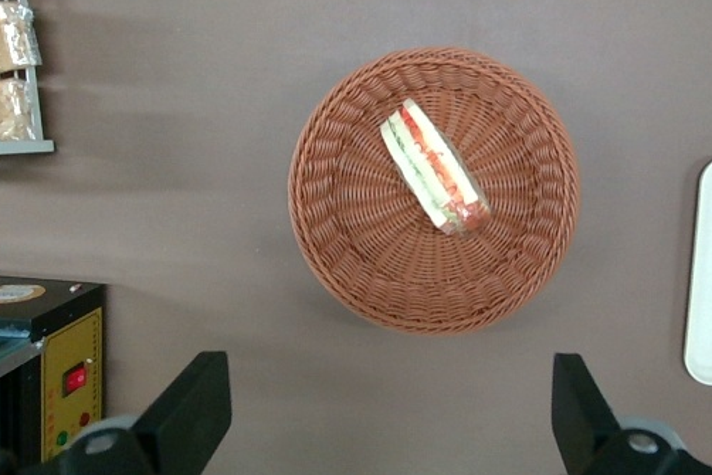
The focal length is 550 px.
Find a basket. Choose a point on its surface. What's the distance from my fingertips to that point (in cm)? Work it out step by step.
Where the fingertips would meet: pixel (395, 360), depth ≈ 16.3 cm
Basket: pixel (332, 192), depth ≈ 59.6 cm
Ahead = object depth - fingertip depth = 59.6 - 16.3 = 43.3 cm
Right of the fingertips ≈ -10.0 cm
Down from the fingertips ≈ -4.4 cm
Distance = sqrt(ahead^2 + right^2 + down^2) = sqrt(43.3^2 + (-10.0)^2 + (-4.4)^2) = 44.7 cm
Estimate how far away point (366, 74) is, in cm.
54.0
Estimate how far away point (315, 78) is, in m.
0.60
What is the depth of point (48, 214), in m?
0.61
